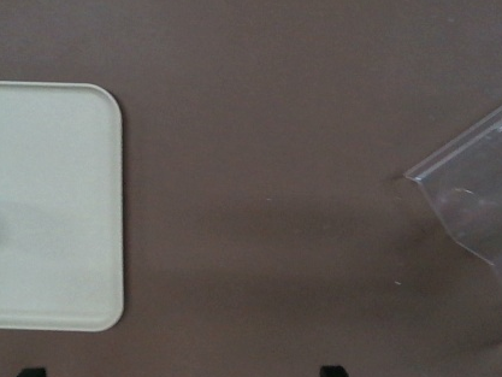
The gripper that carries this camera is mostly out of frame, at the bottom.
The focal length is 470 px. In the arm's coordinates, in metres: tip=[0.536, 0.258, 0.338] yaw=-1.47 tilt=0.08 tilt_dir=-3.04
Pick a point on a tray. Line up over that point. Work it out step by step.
Tray: pixel (41, 270)
Spot straight below the gripper: (207, 191)
Error right in the picture ≈ -0.184 m
Error up in the picture ≈ -0.084 m
Picture right, in the arm's axes = (cos(yaw), sin(yaw)) = (cos(-1.47), sin(-1.47)) = (0.101, -0.995)
Picture up, in the arm's axes = (-sin(yaw), cos(yaw)) = (0.995, 0.101)
Move = error right × picture right + error up × picture up = -0.184 × (0.101, -0.995) + (-0.084) × (0.995, 0.101) = (-0.102, 0.175) m
Target = tip + move = (0.536, 0.258) + (-0.102, 0.175) = (0.434, 0.433) m
Distance to move = √((-0.102)² + 0.175²) = 0.203 m
Already lined up (within 0.02 m)? 0.203 ≥ 0.02, so no
